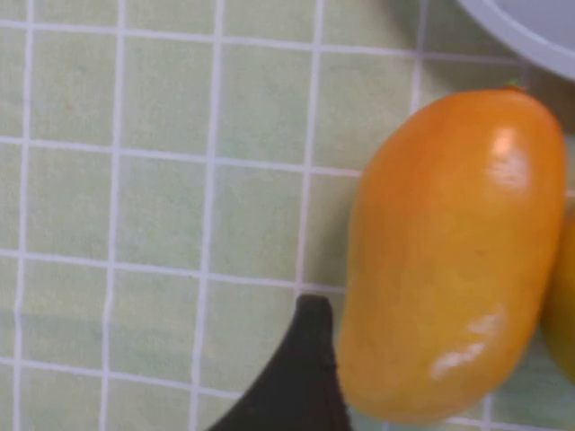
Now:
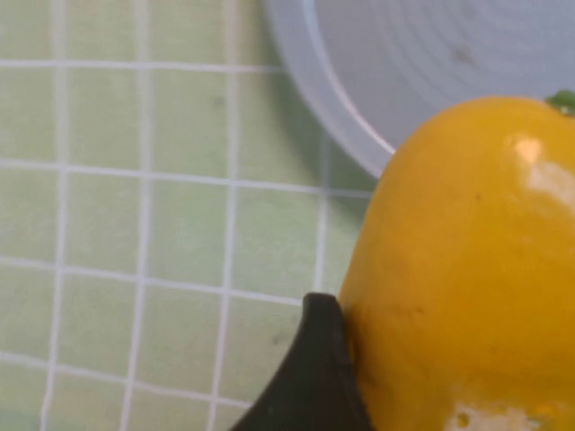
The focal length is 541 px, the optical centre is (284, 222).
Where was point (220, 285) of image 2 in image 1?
[301, 162]
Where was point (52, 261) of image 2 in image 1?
[108, 143]
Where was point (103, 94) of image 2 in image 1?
out of view
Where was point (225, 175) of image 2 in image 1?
[310, 39]
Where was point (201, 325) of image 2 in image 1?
[280, 206]
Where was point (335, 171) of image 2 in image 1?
[433, 32]
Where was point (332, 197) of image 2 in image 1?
[427, 62]
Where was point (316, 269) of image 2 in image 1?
hidden
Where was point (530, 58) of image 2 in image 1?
out of view
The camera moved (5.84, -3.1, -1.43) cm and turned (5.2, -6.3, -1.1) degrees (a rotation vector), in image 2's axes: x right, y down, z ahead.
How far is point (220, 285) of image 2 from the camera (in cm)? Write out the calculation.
In image 1: (301, 162)
Lens distortion: small
Corrected for the turn = (301, 162) rotated by (-5.2, 6.3, 1.1) degrees = (361, 212)
Disparity in x = 361 - 220 = 141 px
Pixels from centre = 361 - 284 = 77 px
Depth = (focal length * move right - pixels from centre * move ahead) / disparity = (541 * 5.84 - 77 * (-1.43)) / 141 = (3159.44 - (-110.11)) / 141 = 3269.55 / 141 = 23.2 cm
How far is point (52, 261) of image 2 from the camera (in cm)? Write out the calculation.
In image 1: (108, 143)
Lens distortion: small
Corrected for the turn = (108, 143) rotated by (-5.2, 6.3, 1.1) degrees = (174, 192)
Disparity in x = 174 - 52 = 122 px
Pixels from centre = 174 - 284 = -110 px
Depth = (focal length * move right - pixels from centre * move ahead) / disparity = (541 * 5.84 - (-110) * (-1.43)) / 122 = (3159.44 - 157.3) / 122 = 3002.14 / 122 = 24.6 cm
